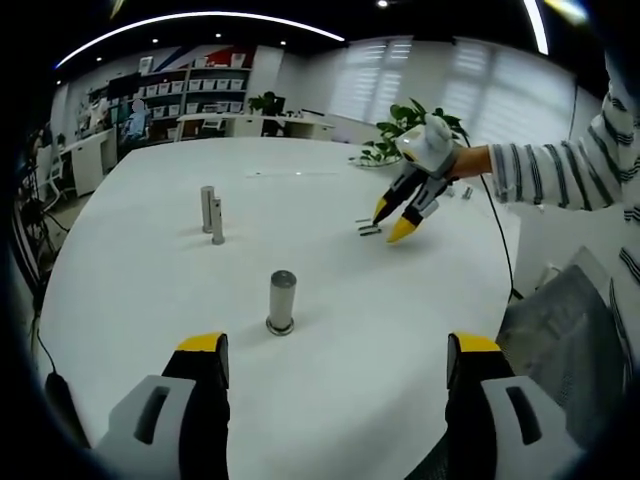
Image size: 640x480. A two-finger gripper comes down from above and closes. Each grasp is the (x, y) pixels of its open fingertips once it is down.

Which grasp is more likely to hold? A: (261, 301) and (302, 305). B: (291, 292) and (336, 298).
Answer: A

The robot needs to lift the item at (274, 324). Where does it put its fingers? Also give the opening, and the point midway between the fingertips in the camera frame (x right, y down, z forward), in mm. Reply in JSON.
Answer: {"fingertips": [[257, 300], [306, 306]], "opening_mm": 41, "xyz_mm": [-44, 50, 168]}

